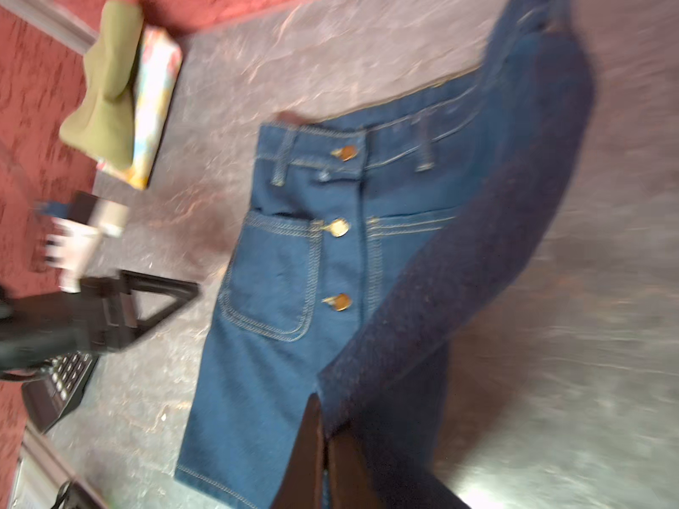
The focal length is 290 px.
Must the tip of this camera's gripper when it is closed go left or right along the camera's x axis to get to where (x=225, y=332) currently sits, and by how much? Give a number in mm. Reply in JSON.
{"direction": "left", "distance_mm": 133}

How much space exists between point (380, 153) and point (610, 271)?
8.11 inches

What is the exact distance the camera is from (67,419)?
0.484 metres

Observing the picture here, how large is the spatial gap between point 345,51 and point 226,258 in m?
0.285

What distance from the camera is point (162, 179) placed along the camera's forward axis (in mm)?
452

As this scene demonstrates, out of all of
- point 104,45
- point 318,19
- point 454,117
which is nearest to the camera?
point 454,117

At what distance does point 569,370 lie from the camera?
0.754ft

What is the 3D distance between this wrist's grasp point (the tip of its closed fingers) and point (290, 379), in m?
0.220

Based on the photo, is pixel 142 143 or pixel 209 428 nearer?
pixel 209 428

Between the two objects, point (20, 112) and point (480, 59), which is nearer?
point (480, 59)

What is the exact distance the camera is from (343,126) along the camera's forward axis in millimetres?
329

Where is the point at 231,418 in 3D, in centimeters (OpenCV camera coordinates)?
(-12.9, 17.9, 32.9)

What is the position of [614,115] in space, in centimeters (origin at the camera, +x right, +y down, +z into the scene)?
(21.2, -10.1, 23.6)

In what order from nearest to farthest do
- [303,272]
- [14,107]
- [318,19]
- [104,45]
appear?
[303,272] < [318,19] < [104,45] < [14,107]

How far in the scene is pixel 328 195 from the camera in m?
0.308

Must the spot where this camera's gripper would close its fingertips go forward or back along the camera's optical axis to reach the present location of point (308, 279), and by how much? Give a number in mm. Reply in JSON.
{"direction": "forward", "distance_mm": 217}

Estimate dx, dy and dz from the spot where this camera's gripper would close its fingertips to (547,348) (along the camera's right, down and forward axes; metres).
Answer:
(0.167, 0.019, 0.140)

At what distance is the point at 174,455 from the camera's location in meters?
0.374

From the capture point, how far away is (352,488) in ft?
0.199

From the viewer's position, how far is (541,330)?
239 mm

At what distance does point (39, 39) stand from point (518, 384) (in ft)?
2.885

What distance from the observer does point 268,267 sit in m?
0.325

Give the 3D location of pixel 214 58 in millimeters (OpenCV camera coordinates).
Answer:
(-200, -291, 434)

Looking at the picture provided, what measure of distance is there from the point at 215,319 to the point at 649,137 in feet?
1.424

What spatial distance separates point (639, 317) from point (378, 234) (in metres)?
0.197

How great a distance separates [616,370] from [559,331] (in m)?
0.038

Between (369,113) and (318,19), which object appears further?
(318,19)
